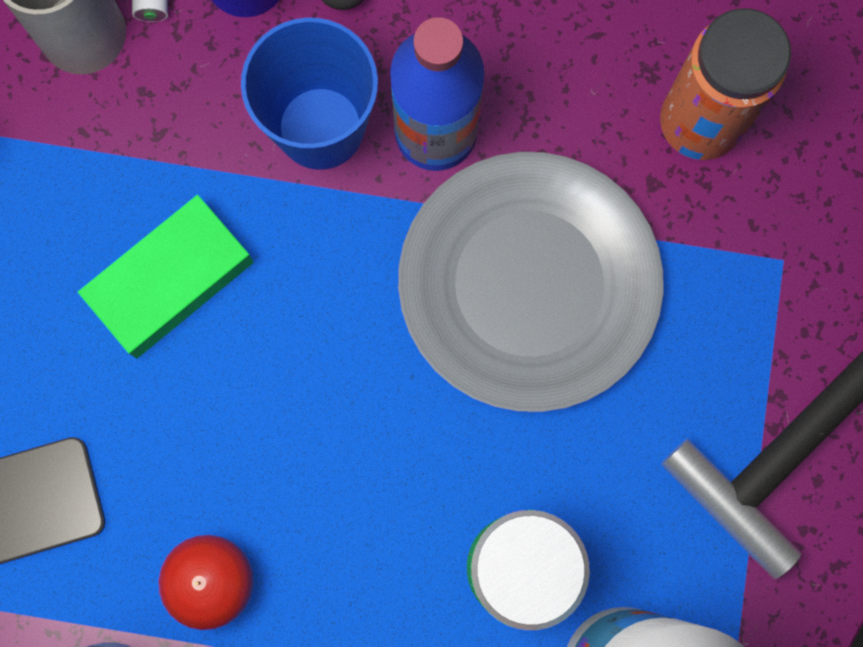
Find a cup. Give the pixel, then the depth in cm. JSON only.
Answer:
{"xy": [311, 90], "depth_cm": 99.1}

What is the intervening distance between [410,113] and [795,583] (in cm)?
42.4

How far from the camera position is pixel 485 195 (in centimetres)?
97.1

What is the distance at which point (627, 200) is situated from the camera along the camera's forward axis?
3.165ft

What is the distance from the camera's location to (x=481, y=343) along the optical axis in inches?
37.71

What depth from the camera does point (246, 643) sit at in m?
0.927

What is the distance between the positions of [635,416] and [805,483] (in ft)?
0.423

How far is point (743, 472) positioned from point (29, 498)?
50.2 cm

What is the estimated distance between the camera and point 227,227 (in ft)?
3.205

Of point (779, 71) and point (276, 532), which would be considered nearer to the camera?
point (779, 71)

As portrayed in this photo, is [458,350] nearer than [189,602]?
No

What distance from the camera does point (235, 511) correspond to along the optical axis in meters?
0.942

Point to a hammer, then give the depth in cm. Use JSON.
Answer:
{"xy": [767, 472], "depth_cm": 92.3}

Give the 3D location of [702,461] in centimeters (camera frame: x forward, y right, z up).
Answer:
(92.5, 18.9, -9.6)

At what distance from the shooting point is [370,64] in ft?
2.938

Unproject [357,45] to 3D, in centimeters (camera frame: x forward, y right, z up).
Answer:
(90.1, -5.0, 18.9)

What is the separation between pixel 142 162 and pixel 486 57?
26.9cm

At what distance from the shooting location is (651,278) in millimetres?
956

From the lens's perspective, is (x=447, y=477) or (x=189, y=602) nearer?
(x=189, y=602)
